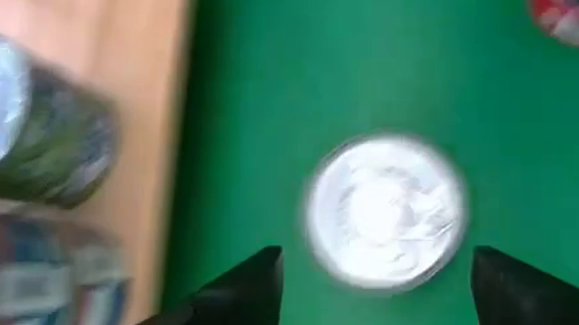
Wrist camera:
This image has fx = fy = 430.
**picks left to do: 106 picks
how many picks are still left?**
there are 106 picks left to do.

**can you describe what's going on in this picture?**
a gripper with two dark fingers is over a green surface, with a round, shiny whitish object in front of it. on the left there's a wooden-looking edge with some can-like items beside it, and a bit of something red shows at the top right. the whole picture is pretty blurry.

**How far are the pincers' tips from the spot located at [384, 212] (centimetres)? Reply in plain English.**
11.5cm from the fingertips.

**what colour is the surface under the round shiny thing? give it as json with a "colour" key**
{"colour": "green"}

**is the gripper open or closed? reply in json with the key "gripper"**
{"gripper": "open"}

